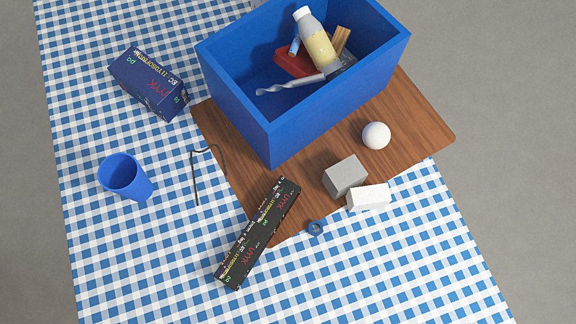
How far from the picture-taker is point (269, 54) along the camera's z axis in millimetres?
767

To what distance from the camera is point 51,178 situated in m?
1.382

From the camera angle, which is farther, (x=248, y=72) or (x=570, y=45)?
(x=570, y=45)

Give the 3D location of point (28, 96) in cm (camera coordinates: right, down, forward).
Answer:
(-101.7, -25.8, 149.8)

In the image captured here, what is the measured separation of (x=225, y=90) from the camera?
2.053 ft

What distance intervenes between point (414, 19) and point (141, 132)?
4.445ft

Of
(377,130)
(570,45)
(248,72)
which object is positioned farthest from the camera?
(570,45)

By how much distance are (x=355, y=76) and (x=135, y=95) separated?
42.4 centimetres

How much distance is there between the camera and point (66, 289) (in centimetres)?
124.9

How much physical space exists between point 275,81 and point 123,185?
35.8 centimetres

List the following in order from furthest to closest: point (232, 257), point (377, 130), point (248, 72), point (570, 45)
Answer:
point (570, 45) > point (248, 72) > point (377, 130) > point (232, 257)

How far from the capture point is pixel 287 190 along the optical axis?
0.672 metres

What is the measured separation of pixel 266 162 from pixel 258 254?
0.169 m

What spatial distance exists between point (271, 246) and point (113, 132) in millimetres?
384

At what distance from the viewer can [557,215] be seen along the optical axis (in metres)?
1.361

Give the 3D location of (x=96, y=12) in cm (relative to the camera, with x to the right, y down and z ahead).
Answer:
(-42.7, -33.4, 85.4)

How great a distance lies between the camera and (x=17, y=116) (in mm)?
1467

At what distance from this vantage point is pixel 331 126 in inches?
29.64

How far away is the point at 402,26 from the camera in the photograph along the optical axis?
641 mm

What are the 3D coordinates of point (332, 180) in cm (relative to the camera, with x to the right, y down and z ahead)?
(7.7, 3.2, 65.9)

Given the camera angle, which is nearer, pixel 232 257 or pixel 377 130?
pixel 232 257

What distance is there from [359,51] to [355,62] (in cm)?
3.8
